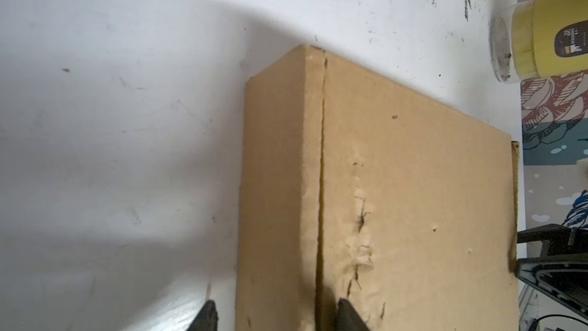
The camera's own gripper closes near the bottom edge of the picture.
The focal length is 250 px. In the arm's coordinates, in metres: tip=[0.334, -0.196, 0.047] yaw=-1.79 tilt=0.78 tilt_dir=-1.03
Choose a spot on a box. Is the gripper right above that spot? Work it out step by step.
Box: pixel (377, 212)
Spot straight below the gripper: (234, 285)
Offset right in the picture ≈ 0.056 m
Offset up in the picture ≈ 0.032 m
Picture right, in the arm's axes = (cos(yaw), sin(yaw)) = (cos(-1.79), sin(-1.79)) = (-0.217, -0.976)
Picture up, in the arm's axes = (-sin(yaw), cos(yaw)) = (0.976, -0.217)
Move = offset right * picture right + offset up * picture up = 0.056 * (-0.217, -0.976) + 0.032 * (0.976, -0.217) = (0.019, -0.062) m
Goal = tip + move = (0.334, -0.196) + (0.019, -0.062) = (0.353, -0.258) m
Distance to move = sqrt(0.019^2 + (-0.062)^2) = 0.065 m
Lined up (within 0.02 m)? 0.065 >= 0.02, so no
